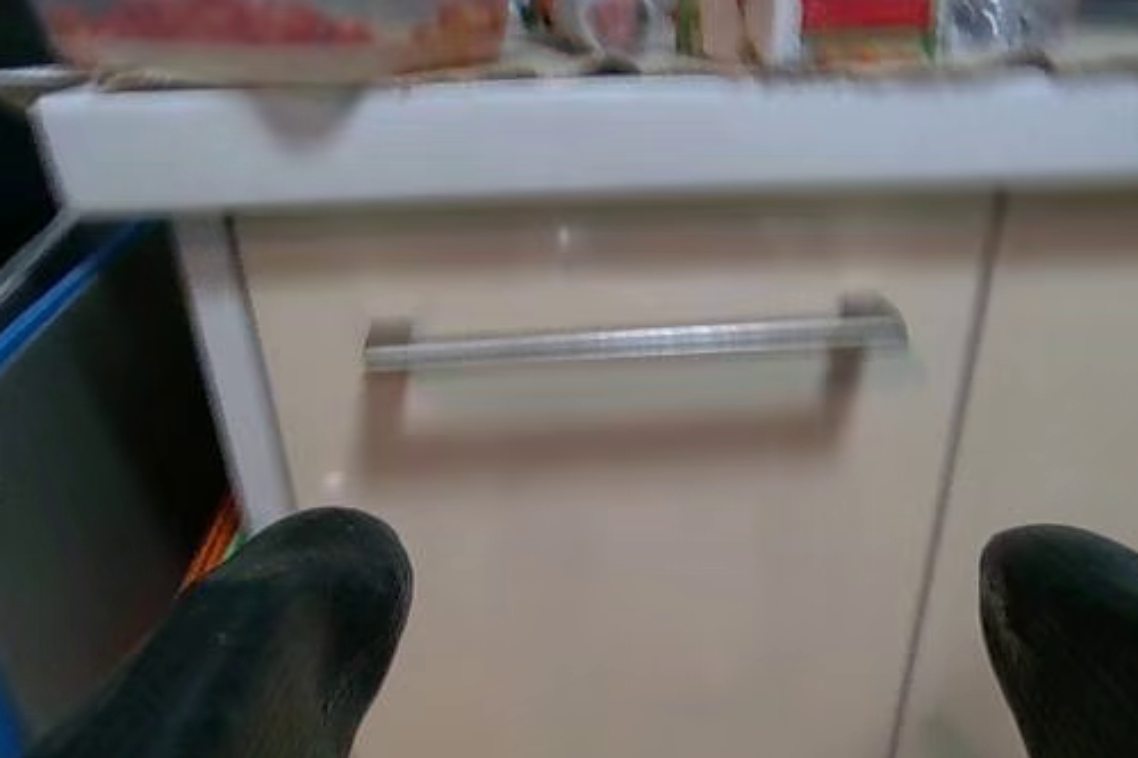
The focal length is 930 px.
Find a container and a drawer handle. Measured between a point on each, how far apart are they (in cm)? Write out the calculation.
Container: pixel (194, 3), depth ~ 22.4 cm
Drawer handle: pixel (868, 322), depth ~ 31.7 cm
Offset in the image plane ~ 19.9 cm
Depth offset = 31.7 - 22.4 = 9.3 cm
Distance = sqrt(offset in the image plane**2 + depth offset**2) = sqrt(19.9**2 + 9.3**2) = 22.0 cm
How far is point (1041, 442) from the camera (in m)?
0.355
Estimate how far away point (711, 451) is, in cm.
33.4
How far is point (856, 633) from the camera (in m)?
0.397
